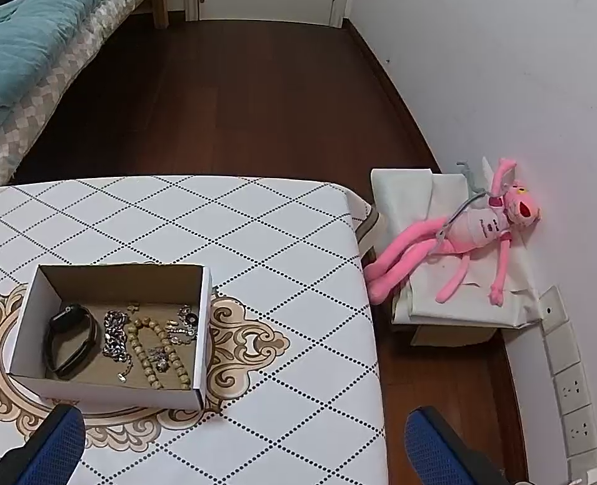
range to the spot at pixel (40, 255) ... 0.41 metres
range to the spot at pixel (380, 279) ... 0.77 metres
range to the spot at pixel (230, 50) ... 1.75 metres
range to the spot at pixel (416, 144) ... 1.38 metres
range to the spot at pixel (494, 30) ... 0.82 metres
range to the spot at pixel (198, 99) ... 1.43 metres
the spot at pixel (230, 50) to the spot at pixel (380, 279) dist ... 1.50 metres
